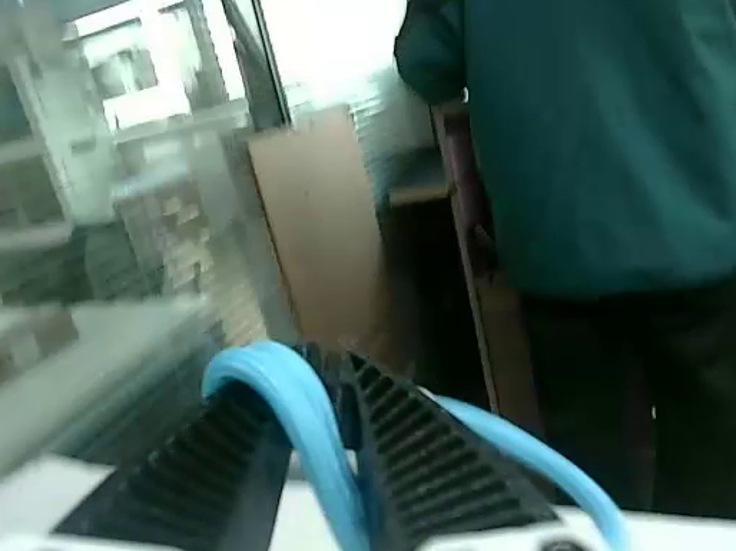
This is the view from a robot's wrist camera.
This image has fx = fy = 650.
- point (728, 518) observed depth (m): 0.935
- measured depth of point (255, 213) (m): 1.096
- camera-to-point (666, 63) distance (m): 0.698
- closer: point (655, 279) or point (179, 165): point (655, 279)
- estimated 3D distance, point (255, 213) to point (728, 518) (m): 0.837
- estimated 3D distance, point (655, 279) to point (179, 165) (m): 0.666
- sensor-to-point (649, 337) distance (m): 0.863
- point (541, 208) depth (from camera) (m): 0.814
